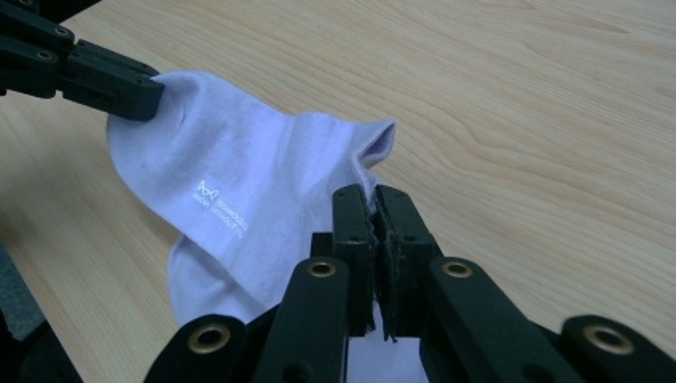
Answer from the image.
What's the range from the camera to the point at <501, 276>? Looks like 17.7 cm.
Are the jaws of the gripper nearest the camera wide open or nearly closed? nearly closed
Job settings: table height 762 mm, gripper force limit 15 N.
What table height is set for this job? The table height is set to 762 mm.
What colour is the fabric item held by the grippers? The fabric is light purple.
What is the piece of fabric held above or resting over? a wooden table
